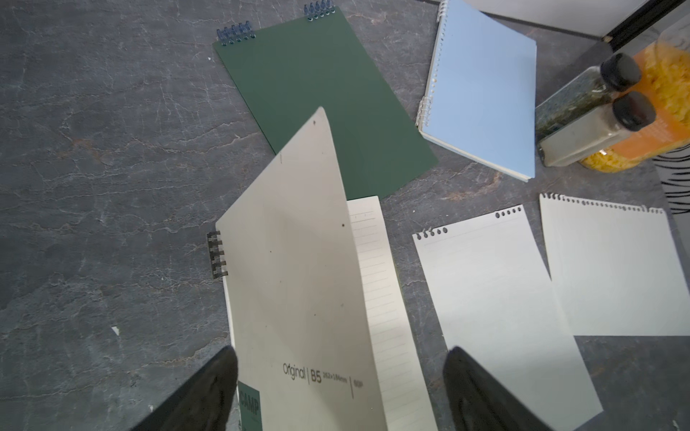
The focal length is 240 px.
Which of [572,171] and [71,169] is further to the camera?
[572,171]

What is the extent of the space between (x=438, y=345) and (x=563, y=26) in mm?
652

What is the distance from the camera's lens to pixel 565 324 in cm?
31.2

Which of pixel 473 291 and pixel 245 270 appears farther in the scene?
pixel 473 291

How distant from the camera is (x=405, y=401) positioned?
25.0 cm

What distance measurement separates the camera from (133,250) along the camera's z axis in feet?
0.76

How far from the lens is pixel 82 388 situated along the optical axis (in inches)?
7.92

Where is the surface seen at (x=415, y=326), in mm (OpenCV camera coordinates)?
(82, 115, 271)

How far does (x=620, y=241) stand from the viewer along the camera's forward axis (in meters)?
0.37

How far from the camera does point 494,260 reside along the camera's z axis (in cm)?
31.3

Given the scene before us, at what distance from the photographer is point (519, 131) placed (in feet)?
1.21

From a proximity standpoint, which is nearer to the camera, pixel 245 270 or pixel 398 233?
pixel 245 270

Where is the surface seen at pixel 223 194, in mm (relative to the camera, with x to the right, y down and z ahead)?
(-130, -24, 263)

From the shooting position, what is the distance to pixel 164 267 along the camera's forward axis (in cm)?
23.5

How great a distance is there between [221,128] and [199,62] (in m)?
0.09

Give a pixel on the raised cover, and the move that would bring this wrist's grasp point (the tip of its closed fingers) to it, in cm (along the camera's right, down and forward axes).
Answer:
(298, 280), offset (-2.4, -1.9, 3.5)

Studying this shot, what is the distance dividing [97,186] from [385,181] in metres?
0.30

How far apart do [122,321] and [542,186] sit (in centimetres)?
53.5
